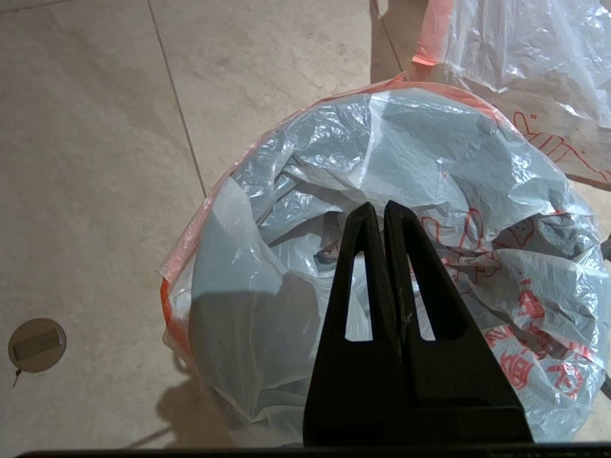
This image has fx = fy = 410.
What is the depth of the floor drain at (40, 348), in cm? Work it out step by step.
Physical size ~ 6.0 cm
Edge pixels: (18, 327), (55, 363)
Size in the image = sqrt((55 - 18)**2 + (363 - 327)**2) = 52 px
Distance from the camera = focal length * physical size / size in the image = 410 * 6.0 / 52 = 47.3 cm
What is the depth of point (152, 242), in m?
0.510
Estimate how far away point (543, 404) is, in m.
0.241
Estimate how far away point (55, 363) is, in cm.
46.9
